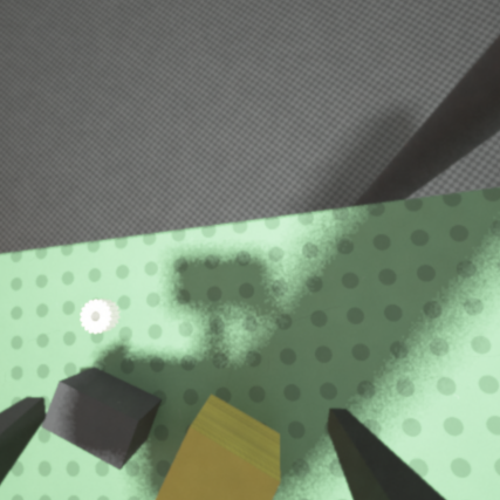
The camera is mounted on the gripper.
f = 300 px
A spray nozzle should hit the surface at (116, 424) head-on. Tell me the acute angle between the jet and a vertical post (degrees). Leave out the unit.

0

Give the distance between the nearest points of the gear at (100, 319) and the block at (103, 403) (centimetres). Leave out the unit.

2.8

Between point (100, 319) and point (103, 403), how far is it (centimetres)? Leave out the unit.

6.7

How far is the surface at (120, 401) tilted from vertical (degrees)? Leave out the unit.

0

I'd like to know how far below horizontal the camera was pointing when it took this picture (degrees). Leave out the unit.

80

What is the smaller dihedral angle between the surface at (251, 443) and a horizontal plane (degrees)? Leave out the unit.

90

